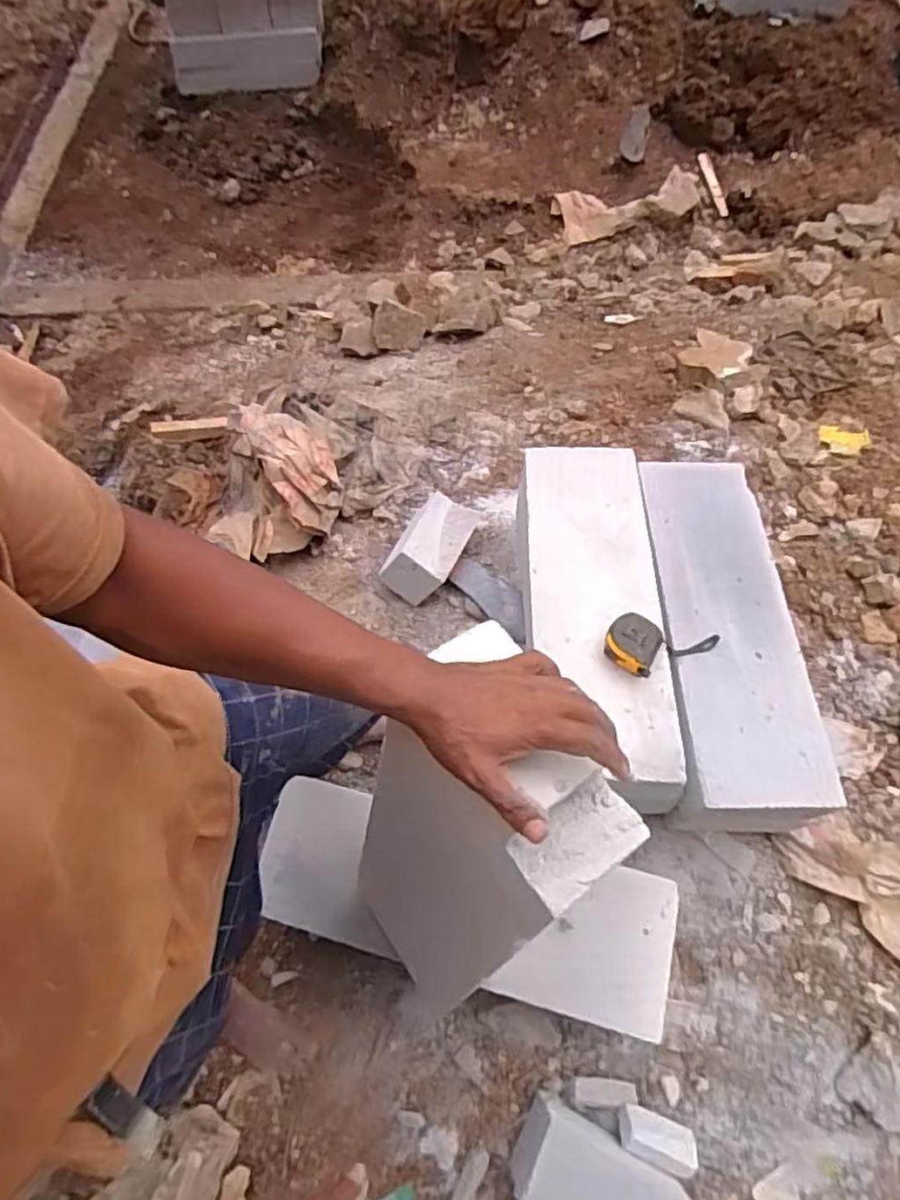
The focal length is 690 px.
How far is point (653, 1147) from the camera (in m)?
0.917
